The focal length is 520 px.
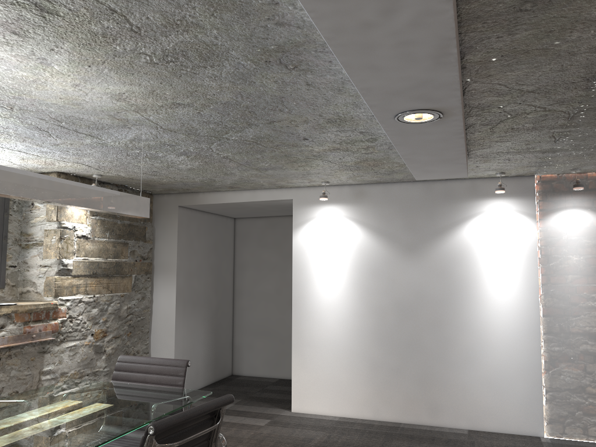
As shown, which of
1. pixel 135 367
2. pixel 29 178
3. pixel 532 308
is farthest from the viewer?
pixel 532 308

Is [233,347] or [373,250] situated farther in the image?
[233,347]

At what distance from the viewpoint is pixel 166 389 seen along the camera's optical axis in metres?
2.72

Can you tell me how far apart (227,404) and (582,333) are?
1.77m

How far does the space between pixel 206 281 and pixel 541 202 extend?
368 cm

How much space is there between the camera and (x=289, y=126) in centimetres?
291

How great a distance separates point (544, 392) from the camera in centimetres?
411

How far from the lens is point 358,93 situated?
7.77 feet

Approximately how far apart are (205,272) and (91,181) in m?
1.83

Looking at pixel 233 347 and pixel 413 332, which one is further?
pixel 233 347

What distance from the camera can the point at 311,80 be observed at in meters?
2.21

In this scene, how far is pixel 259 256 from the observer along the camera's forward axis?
21.7 feet

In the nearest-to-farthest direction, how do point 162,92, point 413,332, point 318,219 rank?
point 162,92
point 413,332
point 318,219

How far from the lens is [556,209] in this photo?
326 centimetres

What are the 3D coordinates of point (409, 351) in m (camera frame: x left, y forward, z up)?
(-0.99, 4.58, -1.13)

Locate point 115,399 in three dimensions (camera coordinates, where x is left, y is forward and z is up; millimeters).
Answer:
(887, 2509, -856)

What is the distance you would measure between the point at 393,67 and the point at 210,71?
790 millimetres

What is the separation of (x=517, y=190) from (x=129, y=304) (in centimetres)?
377

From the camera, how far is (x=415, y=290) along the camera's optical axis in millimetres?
4614

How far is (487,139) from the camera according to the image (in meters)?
3.20

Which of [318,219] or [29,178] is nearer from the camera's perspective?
[29,178]

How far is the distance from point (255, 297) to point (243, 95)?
447cm

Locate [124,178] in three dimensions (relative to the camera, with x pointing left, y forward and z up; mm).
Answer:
(1552, 4625, 404)
